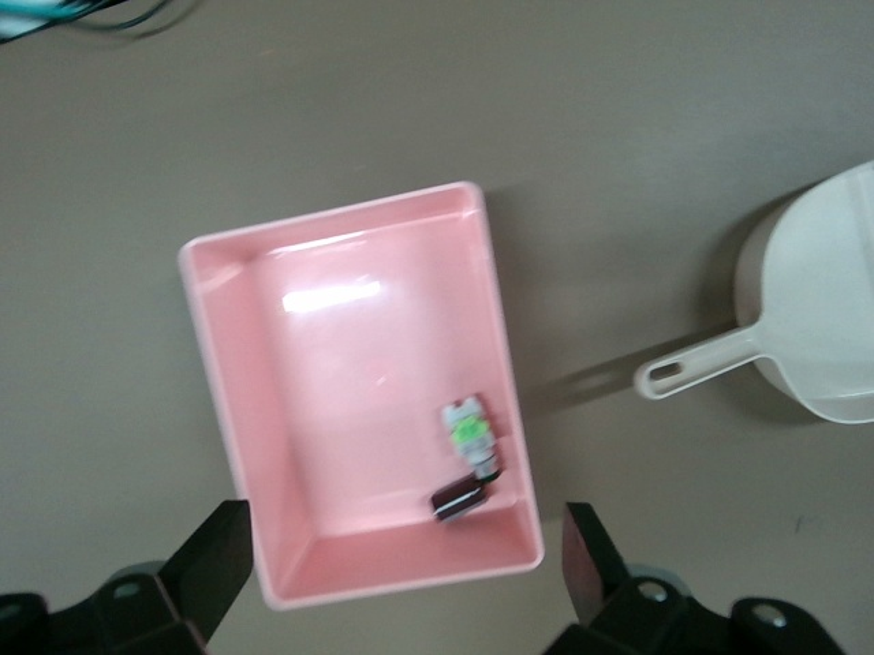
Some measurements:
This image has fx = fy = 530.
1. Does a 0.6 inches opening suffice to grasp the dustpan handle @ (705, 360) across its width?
Nope.
